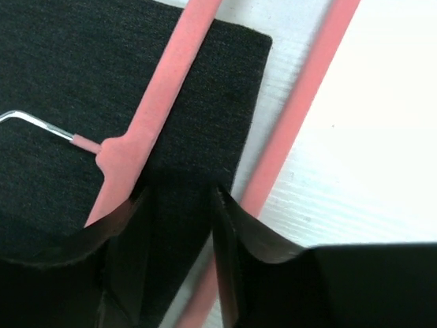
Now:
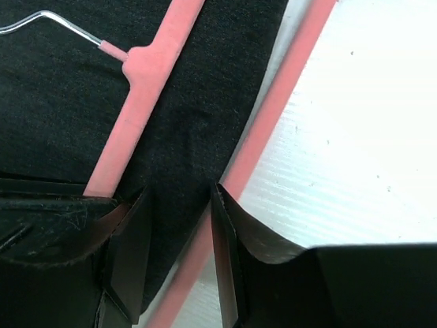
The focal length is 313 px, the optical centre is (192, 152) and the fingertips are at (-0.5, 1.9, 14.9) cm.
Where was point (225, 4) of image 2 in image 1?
[201, 66]
